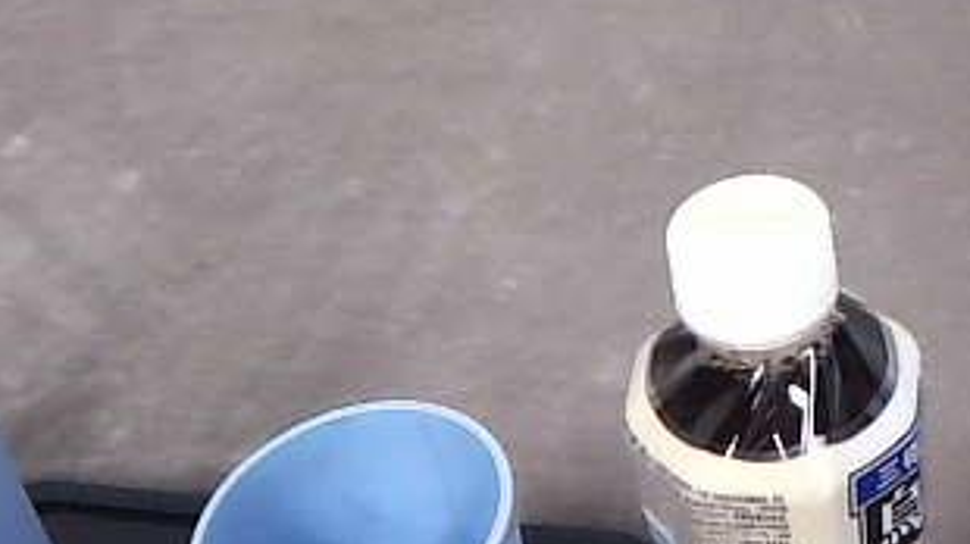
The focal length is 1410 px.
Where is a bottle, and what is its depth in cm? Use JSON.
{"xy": [777, 395], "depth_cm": 26.4}
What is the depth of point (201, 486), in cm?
51.9
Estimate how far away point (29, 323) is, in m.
0.596
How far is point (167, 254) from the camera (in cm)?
61.5
